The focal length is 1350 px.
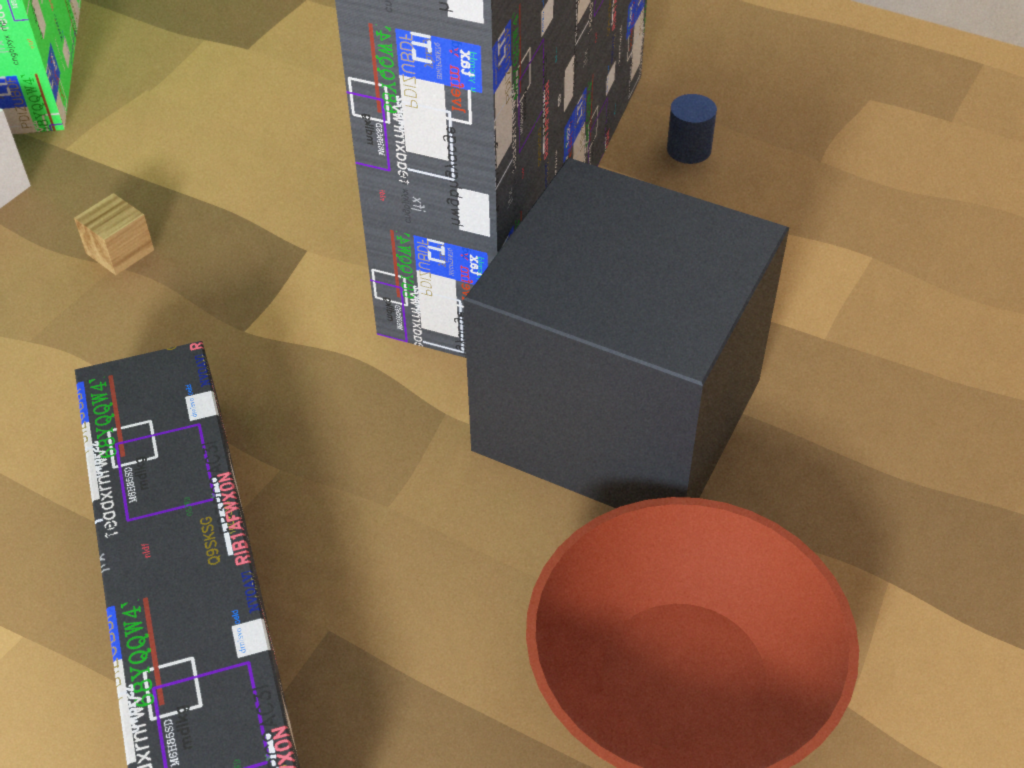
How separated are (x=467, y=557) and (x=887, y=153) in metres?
0.288

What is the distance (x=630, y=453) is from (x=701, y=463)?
0.087 feet

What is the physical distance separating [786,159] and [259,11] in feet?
0.926

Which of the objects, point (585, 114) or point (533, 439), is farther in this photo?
point (585, 114)

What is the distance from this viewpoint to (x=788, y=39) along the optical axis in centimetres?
67.5

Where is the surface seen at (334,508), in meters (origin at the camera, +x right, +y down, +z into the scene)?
(-0.064, 0.045, 0.489)

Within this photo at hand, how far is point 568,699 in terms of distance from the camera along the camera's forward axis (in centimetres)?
41.9

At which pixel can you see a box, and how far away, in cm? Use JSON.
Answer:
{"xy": [619, 336], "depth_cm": 43.2}

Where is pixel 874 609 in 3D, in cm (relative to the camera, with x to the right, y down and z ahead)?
(12.3, 7.7, 46.0)

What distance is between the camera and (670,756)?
0.419 metres

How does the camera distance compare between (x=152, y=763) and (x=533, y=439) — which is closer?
(x=152, y=763)

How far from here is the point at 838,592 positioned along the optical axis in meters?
0.428

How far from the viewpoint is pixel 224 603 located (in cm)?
42.2

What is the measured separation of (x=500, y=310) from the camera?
44.0 cm

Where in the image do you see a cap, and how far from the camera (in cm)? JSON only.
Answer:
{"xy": [691, 128], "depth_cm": 59.8}

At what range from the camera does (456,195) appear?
47.2 centimetres

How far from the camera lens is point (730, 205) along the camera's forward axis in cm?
59.5

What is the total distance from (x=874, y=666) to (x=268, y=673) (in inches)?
7.75

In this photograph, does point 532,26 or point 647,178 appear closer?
point 532,26
